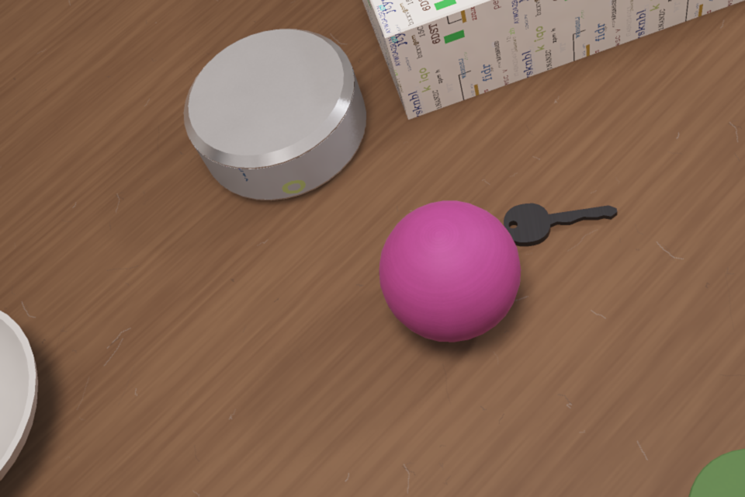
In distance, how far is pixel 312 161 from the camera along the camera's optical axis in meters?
0.414

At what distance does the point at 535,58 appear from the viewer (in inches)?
16.97

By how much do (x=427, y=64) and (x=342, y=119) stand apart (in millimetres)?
47

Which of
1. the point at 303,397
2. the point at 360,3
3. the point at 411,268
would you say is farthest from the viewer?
the point at 360,3

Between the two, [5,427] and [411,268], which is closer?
[411,268]

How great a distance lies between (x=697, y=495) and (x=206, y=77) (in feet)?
1.017

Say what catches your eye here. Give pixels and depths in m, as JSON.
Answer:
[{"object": "can", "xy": [276, 114], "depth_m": 0.417}]

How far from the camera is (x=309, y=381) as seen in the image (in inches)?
15.06

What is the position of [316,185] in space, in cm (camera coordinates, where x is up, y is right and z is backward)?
(3.0, -2.7, -42.8)

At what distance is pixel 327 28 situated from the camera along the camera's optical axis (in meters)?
0.489

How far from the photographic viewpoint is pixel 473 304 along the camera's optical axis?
338mm

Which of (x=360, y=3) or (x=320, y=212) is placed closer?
(x=320, y=212)

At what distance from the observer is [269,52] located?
439mm

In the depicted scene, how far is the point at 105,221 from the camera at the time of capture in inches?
17.81

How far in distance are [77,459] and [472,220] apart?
0.653ft

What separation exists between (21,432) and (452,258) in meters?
0.190

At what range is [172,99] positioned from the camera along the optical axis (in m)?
0.486

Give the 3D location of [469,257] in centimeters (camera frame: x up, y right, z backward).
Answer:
(-0.3, 3.6, -33.5)
